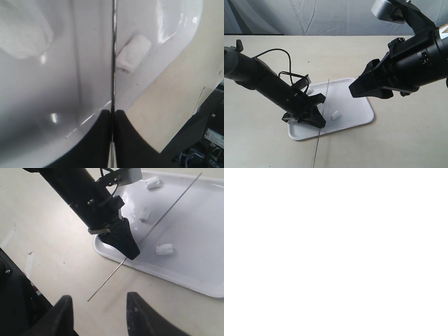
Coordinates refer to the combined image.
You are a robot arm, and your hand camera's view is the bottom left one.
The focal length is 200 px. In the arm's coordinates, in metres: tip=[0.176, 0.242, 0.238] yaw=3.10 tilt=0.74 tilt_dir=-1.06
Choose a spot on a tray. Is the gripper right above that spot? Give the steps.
Tray: pixel (198, 247)
Going straight down, the gripper lands at: (158, 309)
Offset right in the image ≈ 0.072 m
Offset up in the image ≈ 0.104 m
Image right, in the arm's axes = (cos(yaw), sin(yaw)) = (cos(3.10), sin(3.10)) = (-0.999, 0.042)
Image up, in the arm's axes = (-sin(yaw), cos(yaw)) = (-0.042, -0.999)
Move = offset right × image right + offset up × image up = 0.072 × (-0.999, 0.042) + 0.104 × (-0.042, -0.999) = (-0.076, -0.101) m
New position = tip + move = (0.176, 0.242) + (-0.076, -0.101) = (0.100, 0.141) m
Distance to move = √((-0.076)² + (-0.101)²) = 0.126 m
Lined up (within 0.02 m)? 0.126 ≥ 0.02, so no
